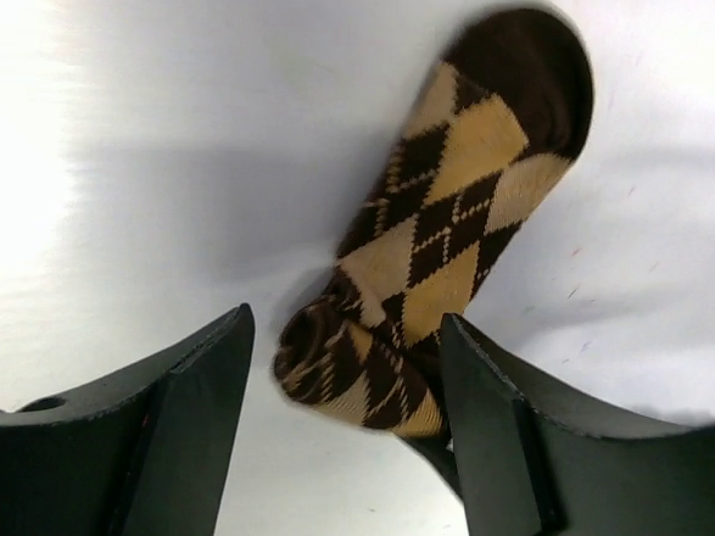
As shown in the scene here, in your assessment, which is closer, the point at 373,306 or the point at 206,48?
the point at 206,48

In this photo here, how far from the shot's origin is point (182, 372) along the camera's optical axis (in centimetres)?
9.5

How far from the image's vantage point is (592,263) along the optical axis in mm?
258

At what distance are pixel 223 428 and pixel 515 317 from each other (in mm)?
180

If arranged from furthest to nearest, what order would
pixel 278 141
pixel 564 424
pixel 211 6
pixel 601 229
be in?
1. pixel 601 229
2. pixel 278 141
3. pixel 211 6
4. pixel 564 424

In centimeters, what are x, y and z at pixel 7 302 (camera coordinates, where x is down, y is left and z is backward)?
(1.1, 11.5, -15.6)

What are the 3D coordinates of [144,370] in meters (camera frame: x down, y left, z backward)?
(0.020, 0.042, -0.094)

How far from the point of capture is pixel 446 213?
19.3cm

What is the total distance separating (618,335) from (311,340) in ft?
0.732

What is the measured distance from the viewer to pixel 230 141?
0.158 meters

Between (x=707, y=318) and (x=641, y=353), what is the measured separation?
0.202ft

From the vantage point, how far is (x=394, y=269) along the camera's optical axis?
7.75 inches

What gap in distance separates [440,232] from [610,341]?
0.180 meters

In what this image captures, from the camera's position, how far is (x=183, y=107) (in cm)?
14.7

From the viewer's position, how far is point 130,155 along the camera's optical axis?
149 mm

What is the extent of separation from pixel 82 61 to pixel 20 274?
7.1 cm

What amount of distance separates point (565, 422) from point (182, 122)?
0.446 feet

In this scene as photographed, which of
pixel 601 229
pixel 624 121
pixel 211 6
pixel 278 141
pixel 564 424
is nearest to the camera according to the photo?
pixel 564 424

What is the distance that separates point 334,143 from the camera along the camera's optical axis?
0.562 feet

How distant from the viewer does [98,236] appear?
0.514 ft

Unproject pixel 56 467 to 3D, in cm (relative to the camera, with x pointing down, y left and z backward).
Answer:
(2.4, 3.6, -5.7)

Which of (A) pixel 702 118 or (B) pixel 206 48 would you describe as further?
(A) pixel 702 118

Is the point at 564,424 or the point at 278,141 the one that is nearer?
the point at 564,424
